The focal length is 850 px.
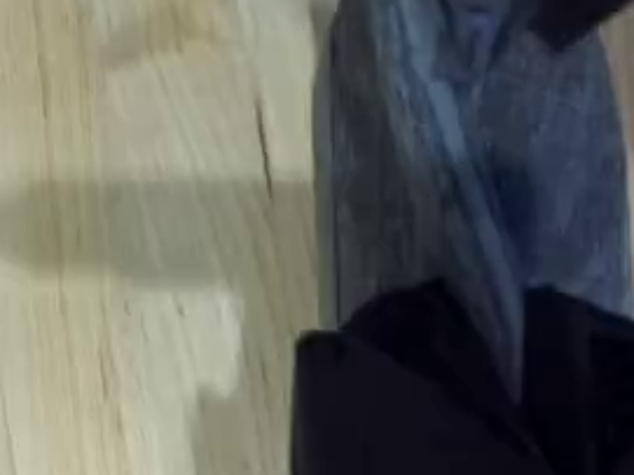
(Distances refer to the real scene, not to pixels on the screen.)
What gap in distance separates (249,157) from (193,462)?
96mm

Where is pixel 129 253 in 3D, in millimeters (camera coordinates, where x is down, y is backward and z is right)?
(5, -263, -59)

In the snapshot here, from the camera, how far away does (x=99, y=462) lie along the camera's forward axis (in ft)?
0.848

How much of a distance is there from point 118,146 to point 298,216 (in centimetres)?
6.1

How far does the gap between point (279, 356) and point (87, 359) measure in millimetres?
59

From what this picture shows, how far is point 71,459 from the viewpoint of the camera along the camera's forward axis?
258 millimetres

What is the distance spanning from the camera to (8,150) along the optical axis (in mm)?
263

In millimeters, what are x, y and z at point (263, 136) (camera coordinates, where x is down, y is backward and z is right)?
(-32, -269, -17)

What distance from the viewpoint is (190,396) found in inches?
10.29

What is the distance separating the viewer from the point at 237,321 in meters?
0.264

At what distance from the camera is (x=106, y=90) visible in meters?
0.266

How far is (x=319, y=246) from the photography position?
267 millimetres

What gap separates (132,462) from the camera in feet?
0.850

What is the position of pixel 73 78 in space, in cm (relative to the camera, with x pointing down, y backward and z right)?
(-5.0, -26.6, -7.7)

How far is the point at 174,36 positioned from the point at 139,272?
76 mm

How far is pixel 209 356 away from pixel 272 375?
0.067ft

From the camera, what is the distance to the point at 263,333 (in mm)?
264

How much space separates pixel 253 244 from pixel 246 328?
2.6 centimetres
